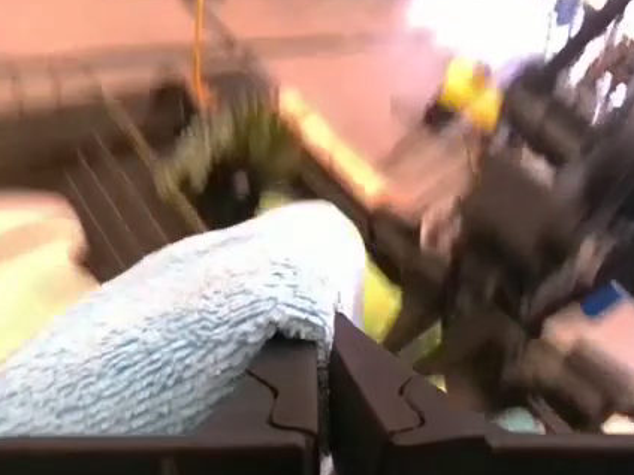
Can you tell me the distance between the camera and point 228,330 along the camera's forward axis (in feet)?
0.277

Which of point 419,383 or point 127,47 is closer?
point 419,383

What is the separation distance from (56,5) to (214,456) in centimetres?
258.6

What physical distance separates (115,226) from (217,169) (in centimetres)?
13.6

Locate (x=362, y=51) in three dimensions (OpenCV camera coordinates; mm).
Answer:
(320, -1345, 3584)

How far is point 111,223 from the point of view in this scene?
1.443 ft

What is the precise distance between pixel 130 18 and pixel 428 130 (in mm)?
1966

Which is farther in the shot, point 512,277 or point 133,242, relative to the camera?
point 133,242

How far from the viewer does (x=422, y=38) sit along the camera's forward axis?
4.315m

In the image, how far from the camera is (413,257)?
309 millimetres

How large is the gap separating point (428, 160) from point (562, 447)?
3.133 metres

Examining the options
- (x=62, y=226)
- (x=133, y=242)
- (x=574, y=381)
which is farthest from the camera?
(x=133, y=242)

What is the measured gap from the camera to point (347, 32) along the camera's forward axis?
11.923ft

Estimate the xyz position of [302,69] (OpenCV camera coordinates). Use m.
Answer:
(-0.092, -1.009, 2.943)

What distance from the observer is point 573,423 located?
10.81 inches

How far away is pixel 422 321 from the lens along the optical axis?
28.9 cm

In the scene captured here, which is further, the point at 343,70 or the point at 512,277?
the point at 343,70

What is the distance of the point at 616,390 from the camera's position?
0.820ft

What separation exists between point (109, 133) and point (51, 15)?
197.5 centimetres

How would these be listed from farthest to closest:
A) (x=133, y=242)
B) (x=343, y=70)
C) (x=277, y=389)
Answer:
(x=343, y=70) → (x=133, y=242) → (x=277, y=389)

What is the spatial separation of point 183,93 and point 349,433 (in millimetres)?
616

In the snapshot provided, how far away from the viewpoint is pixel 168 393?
8.0 cm

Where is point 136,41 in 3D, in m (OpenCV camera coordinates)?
(-0.853, -0.930, 2.240)
